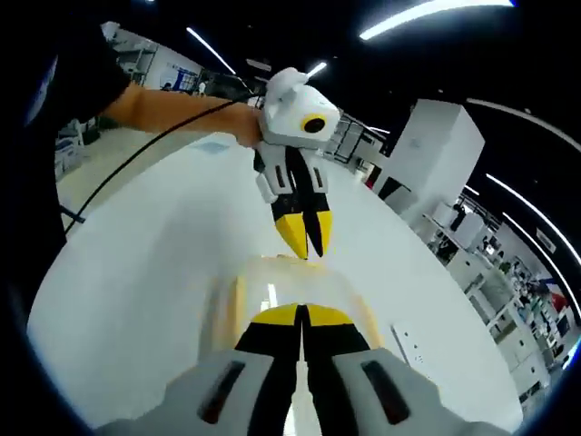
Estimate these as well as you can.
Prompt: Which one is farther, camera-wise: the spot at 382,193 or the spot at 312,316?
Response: spot at 382,193

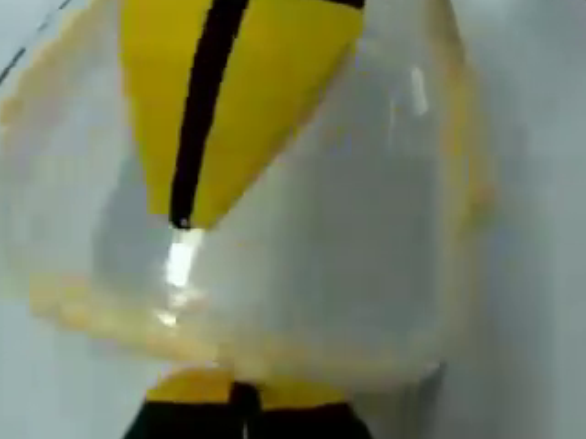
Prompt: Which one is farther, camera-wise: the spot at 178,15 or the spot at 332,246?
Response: spot at 332,246

